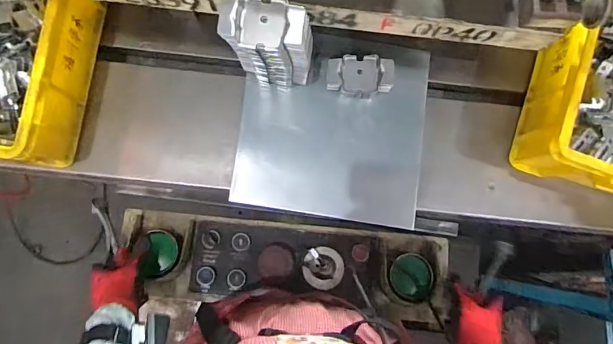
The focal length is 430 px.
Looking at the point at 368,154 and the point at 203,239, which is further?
the point at 203,239

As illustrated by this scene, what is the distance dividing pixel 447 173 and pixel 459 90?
12.9 cm

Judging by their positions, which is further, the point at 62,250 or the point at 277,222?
the point at 62,250

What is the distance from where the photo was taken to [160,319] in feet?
1.825

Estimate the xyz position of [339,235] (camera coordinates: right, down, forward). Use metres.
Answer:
(0.055, 0.108, 0.734)

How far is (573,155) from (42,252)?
1764 mm

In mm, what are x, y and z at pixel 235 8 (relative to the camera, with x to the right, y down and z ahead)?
(-75, -172, 450)

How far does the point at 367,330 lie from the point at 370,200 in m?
0.179

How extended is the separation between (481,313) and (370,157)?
276mm

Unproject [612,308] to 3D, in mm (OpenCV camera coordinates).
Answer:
(647, 288, 918)

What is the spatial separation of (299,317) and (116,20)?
50.3 cm

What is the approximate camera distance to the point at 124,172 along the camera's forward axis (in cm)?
62.3

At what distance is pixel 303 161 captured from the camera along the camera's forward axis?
2.018 feet

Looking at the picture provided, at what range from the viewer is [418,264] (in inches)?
27.68

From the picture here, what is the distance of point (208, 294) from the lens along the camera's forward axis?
28.24 inches

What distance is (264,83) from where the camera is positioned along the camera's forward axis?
625 millimetres

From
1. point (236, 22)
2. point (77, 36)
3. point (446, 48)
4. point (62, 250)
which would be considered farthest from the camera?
point (62, 250)

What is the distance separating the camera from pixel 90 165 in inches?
24.12

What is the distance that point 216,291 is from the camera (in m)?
0.721

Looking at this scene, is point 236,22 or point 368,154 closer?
point 236,22

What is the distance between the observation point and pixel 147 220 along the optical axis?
735mm

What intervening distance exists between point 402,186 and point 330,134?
5.05 inches

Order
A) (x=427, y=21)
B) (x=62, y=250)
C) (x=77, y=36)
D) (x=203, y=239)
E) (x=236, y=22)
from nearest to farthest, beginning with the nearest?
(x=236, y=22) → (x=427, y=21) → (x=77, y=36) → (x=203, y=239) → (x=62, y=250)
